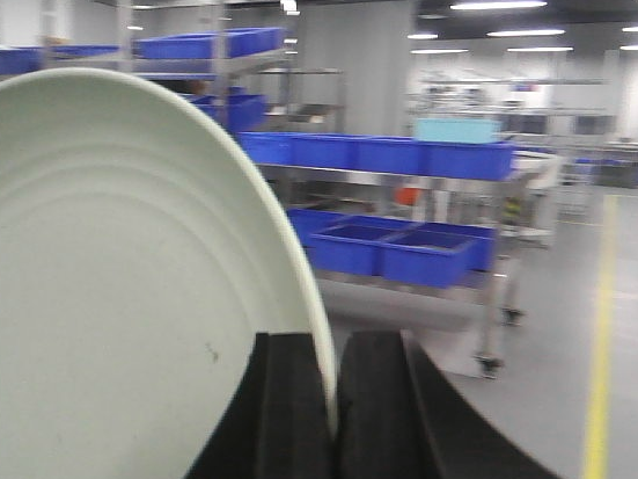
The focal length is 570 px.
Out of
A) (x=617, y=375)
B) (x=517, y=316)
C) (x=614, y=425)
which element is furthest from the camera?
(x=517, y=316)

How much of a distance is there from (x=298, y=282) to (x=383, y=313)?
3.028m

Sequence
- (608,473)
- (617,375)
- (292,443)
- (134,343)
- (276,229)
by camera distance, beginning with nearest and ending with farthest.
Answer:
1. (292,443)
2. (276,229)
3. (134,343)
4. (608,473)
5. (617,375)

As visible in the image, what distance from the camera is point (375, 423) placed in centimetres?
9.2

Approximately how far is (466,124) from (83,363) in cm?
240.2

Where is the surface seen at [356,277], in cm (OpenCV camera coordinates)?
(15.9, 16.4, 251.5)

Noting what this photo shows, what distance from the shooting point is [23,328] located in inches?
7.74

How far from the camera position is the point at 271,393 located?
0.321 feet

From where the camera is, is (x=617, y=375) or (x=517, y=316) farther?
(x=517, y=316)

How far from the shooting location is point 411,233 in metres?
2.816

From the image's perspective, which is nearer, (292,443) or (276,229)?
(292,443)

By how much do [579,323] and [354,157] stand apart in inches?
58.47

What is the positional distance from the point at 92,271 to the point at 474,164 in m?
2.292

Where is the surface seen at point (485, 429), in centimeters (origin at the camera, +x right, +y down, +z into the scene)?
(2.5, 2.8, 8.7)

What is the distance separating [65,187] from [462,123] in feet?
7.836

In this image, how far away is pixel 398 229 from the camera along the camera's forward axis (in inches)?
115.33

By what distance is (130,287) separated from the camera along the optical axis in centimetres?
17.9

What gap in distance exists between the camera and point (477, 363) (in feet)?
8.353

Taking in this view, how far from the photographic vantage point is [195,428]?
0.161 meters

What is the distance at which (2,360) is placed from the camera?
0.198m

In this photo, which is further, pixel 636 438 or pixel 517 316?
pixel 517 316

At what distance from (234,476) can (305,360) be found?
0.029 metres

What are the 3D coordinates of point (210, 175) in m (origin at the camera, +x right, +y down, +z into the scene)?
(-0.030, -0.018, 0.161)
